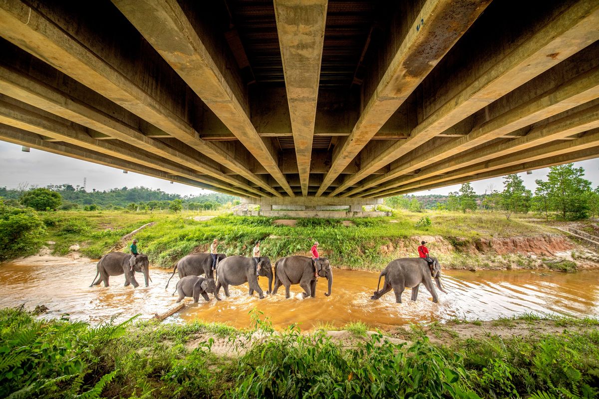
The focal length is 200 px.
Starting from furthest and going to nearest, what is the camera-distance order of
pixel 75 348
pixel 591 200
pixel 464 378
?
pixel 591 200
pixel 75 348
pixel 464 378

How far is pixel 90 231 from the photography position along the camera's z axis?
17.2 metres

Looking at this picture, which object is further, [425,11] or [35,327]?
[35,327]

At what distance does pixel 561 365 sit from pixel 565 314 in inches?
261

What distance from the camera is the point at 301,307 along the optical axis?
23.0ft

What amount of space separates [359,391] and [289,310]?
531 centimetres

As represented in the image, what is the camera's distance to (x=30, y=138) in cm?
525

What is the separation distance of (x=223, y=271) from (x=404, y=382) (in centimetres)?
710

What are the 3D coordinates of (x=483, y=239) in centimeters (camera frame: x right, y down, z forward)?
(1324, 288, 1438)

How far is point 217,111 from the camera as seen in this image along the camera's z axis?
147 inches

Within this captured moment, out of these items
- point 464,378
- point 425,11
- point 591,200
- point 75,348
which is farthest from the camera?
point 591,200

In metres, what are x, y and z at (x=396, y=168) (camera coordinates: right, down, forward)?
(4.14, -1.34, 8.59)

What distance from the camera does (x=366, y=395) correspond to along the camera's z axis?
2008 mm

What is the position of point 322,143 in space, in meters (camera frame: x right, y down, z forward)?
(0.87, -2.15, 7.65)

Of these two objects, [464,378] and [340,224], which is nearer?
[464,378]

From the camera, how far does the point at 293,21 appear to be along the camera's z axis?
1959mm

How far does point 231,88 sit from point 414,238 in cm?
1459

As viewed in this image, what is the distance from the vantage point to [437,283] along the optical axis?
808 cm

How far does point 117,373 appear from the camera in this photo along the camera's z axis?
2.44m

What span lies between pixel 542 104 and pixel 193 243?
15346 mm

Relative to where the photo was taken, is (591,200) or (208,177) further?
(591,200)

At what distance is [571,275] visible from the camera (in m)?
11.2

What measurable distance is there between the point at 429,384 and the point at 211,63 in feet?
14.2
